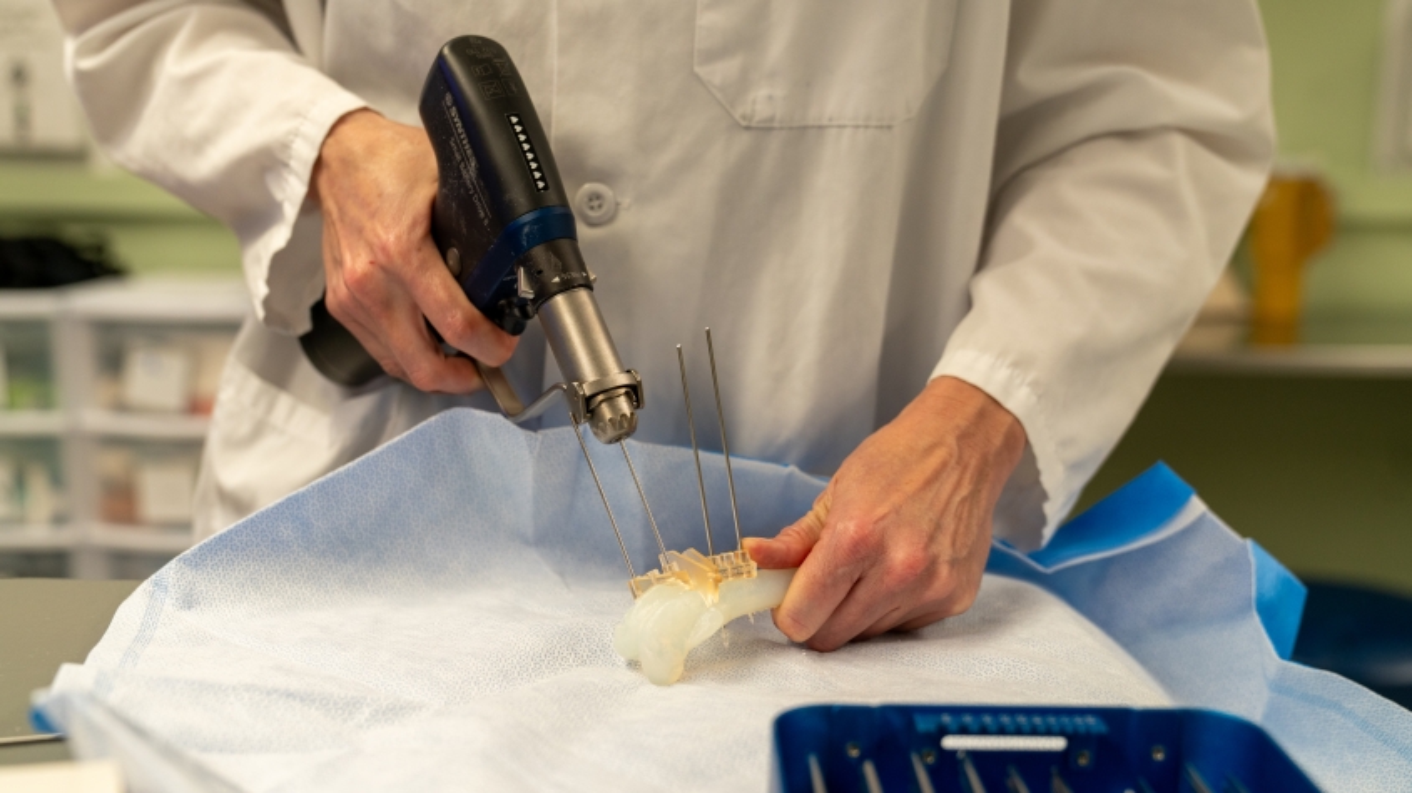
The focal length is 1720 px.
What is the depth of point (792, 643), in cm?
77.9
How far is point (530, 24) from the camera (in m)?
0.859
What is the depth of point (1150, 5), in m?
0.900
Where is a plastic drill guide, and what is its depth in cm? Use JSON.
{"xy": [695, 571], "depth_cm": 74.9}
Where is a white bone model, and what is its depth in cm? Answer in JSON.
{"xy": [692, 606], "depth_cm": 72.4}
